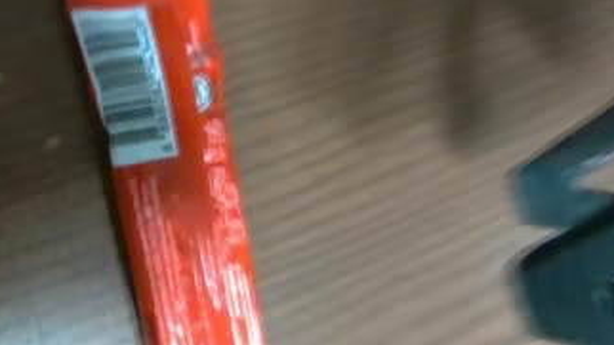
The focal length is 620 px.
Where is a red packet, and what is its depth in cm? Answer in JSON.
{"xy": [138, 10], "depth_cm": 13.5}
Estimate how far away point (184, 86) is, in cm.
14.0
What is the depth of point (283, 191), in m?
0.16
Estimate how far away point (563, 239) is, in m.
0.10
